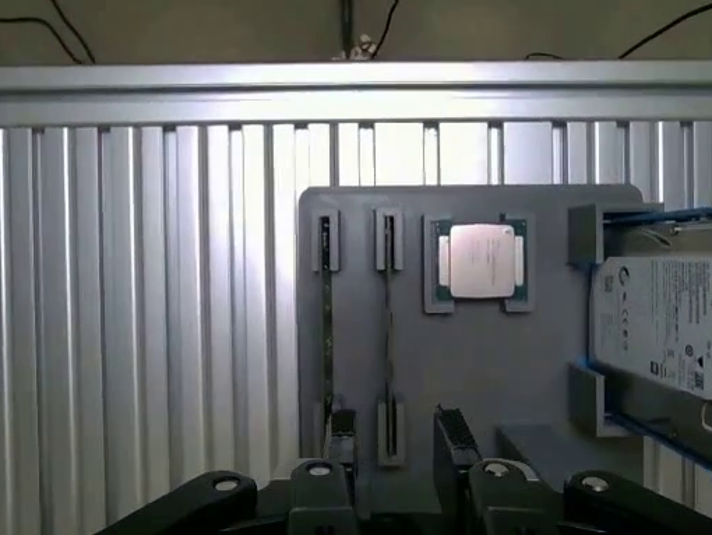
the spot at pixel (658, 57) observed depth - 116 centimeters
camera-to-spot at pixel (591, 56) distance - 115 centimeters
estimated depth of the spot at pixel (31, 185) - 33 centimeters
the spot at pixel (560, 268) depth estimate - 33 centimeters
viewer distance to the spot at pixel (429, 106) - 33 centimeters
